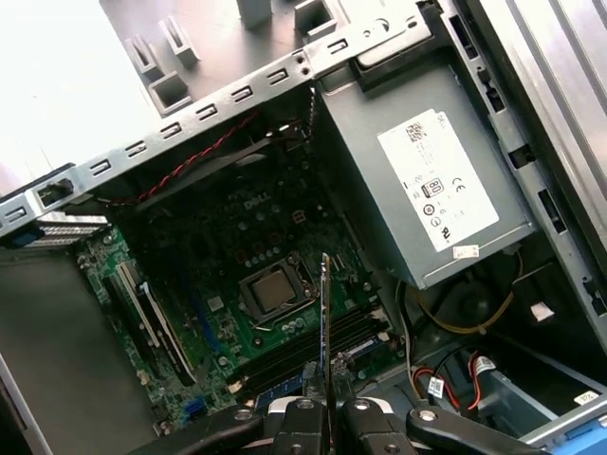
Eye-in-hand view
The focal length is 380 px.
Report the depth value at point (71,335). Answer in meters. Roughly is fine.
0.31

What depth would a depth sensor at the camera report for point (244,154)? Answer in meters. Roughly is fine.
0.22

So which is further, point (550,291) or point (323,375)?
point (550,291)

